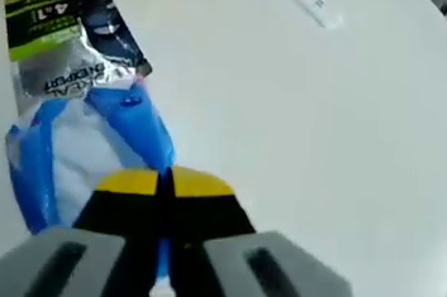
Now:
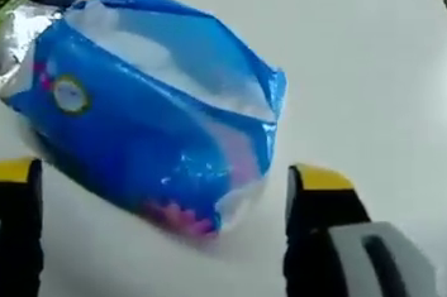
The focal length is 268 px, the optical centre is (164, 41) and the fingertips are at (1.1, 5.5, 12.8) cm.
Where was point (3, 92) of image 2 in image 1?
[22, 107]
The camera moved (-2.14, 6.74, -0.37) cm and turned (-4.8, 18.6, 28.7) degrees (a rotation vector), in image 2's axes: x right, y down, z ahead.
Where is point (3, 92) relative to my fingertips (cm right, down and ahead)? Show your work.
In image 1: (22, 107)
Lens distortion: too large to triangulate
Depth ~ 15.9 cm
Right of the camera ~ -11.2 cm
Down from the camera ~ 3.6 cm
From the fingertips = (right, down, depth) - fingertips = (-11.2, 3.6, 15.9) - (1.1, 5.5, 12.8) = (-12.3, -1.9, 3.1) cm
Would the fingertips close on that exact spot? no
